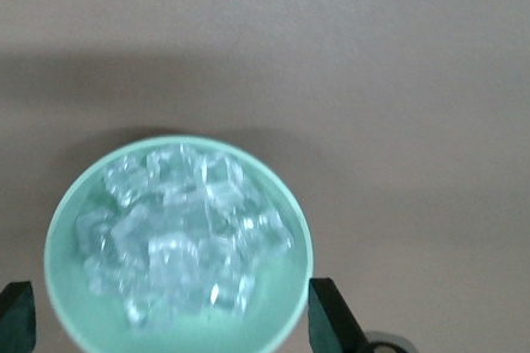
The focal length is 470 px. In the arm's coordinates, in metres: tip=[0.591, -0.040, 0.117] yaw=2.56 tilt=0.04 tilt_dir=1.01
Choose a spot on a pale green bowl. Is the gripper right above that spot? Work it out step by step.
Pale green bowl: pixel (208, 348)
Where the gripper would land: (180, 209)
Offset right in the image ~ 0.014 m
Offset up in the image ~ -0.078 m
Image right, in the arm's axes = (cos(yaw), sin(yaw)) = (cos(2.56), sin(2.56)) = (-0.836, 0.549)
Image up, in the arm's axes = (-sin(yaw), cos(yaw)) = (-0.549, -0.836)
Move = offset right * image right + offset up * image up = 0.014 * (-0.836, 0.549) + (-0.078) * (-0.549, -0.836) = (0.031, 0.073) m
New position = tip + move = (0.591, -0.040) + (0.031, 0.073) = (0.622, 0.033) m
Distance to move = sqrt(0.031**2 + 0.073**2) = 0.079 m
Lined up (within 0.02 m)? 0.079 >= 0.02, so no
